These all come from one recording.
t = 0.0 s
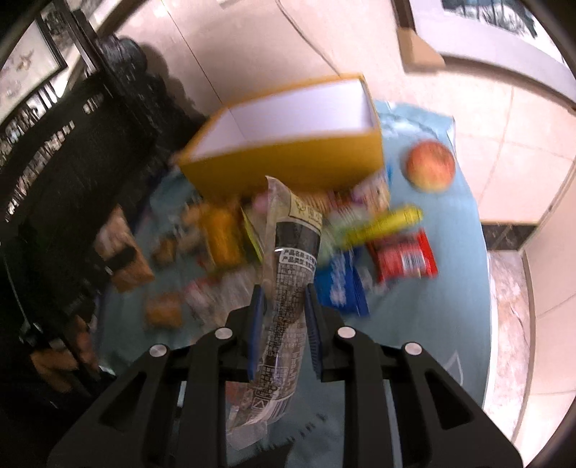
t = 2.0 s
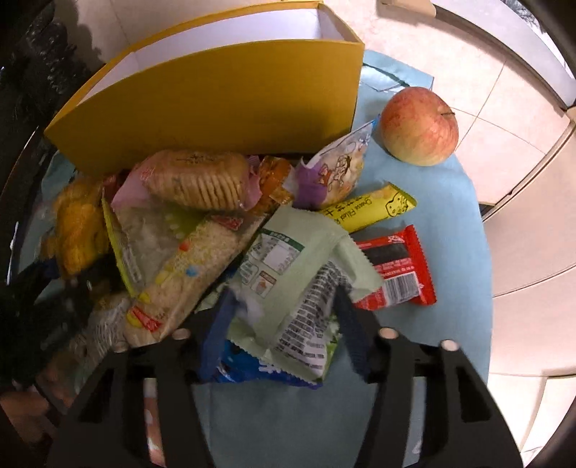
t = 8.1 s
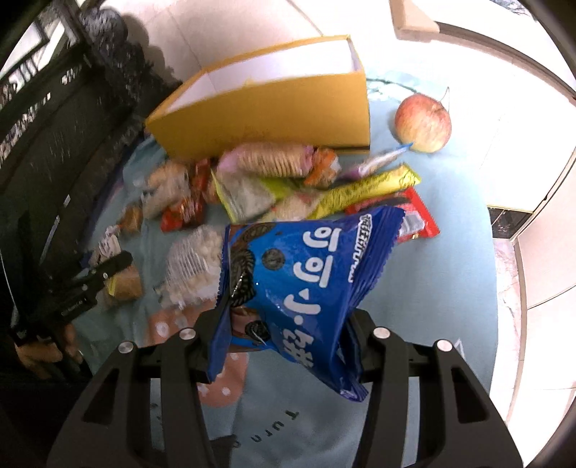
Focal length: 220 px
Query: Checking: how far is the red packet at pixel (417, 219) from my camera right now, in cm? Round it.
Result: Looks like 19 centimetres.
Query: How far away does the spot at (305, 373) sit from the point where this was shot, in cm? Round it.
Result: Depth: 17 centimetres.
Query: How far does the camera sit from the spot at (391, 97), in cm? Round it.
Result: The spot at (391, 97) sits about 32 centimetres away.
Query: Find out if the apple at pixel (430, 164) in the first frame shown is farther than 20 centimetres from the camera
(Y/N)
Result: Y
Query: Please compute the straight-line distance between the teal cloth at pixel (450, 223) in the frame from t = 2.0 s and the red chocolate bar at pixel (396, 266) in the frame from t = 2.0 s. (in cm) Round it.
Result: It's about 9 centimetres.
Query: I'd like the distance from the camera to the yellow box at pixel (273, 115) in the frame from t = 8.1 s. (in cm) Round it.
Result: Depth: 23 centimetres.
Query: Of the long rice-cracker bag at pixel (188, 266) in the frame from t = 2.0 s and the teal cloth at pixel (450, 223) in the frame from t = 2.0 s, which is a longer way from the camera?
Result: The teal cloth is the farther one.
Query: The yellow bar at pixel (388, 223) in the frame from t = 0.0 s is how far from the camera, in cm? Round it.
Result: The depth is 26 centimetres.
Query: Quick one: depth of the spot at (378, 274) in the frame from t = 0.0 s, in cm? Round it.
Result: It's about 25 centimetres away.
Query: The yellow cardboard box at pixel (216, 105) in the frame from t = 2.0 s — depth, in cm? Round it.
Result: Looks like 13 centimetres.
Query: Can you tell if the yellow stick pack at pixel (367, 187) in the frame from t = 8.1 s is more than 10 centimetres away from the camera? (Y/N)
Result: Y
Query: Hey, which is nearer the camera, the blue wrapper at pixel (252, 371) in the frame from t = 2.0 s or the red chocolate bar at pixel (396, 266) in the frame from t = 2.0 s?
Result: The closer one is the blue wrapper.
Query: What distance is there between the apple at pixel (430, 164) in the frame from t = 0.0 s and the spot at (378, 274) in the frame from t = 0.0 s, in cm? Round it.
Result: approx 16 centimetres
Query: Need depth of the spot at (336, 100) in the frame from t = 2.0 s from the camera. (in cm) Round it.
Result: Roughly 12 centimetres from the viewpoint.
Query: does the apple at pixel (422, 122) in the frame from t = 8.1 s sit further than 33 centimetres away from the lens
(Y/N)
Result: N
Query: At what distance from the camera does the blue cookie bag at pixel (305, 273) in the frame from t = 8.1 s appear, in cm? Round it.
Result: It's roughly 9 centimetres from the lens.
